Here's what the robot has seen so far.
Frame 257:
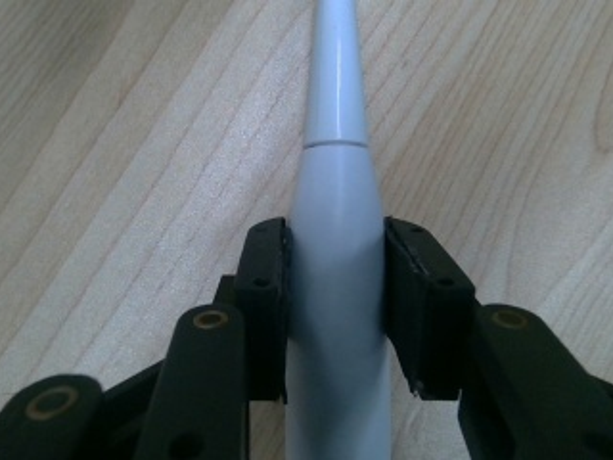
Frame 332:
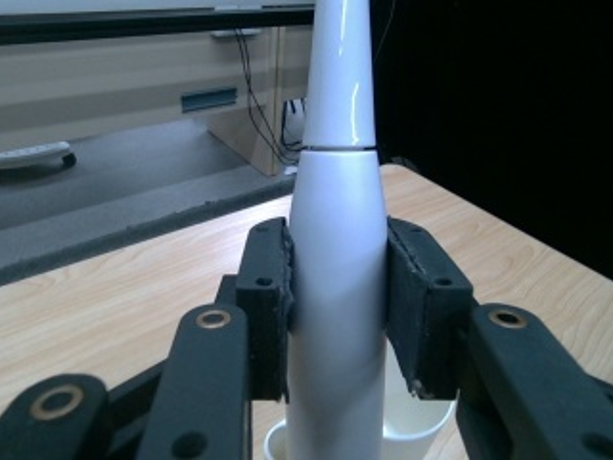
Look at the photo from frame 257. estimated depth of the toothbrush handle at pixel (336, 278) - 8.6 centimeters
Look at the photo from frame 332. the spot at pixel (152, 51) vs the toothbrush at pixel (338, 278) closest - The toothbrush at pixel (338, 278)
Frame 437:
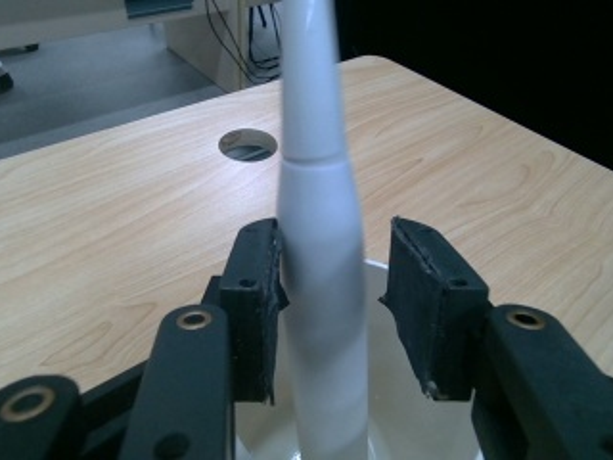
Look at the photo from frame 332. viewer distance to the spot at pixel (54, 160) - 176.8 centimeters
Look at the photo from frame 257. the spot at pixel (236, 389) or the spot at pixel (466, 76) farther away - The spot at pixel (466, 76)
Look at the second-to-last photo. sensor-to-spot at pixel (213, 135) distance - 212.3 centimeters
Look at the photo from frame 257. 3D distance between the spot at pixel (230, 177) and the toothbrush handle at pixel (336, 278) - 4.3 centimeters
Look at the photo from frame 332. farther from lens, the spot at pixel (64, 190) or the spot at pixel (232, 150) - The spot at pixel (232, 150)
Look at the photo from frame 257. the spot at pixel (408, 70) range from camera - 11.3 centimeters
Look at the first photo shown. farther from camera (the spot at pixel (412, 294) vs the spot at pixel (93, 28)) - The spot at pixel (93, 28)
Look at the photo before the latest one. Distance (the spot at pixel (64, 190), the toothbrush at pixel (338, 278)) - 178.9 centimeters
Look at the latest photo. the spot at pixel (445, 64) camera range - 82.7 centimeters
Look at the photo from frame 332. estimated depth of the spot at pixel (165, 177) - 174.4 centimeters
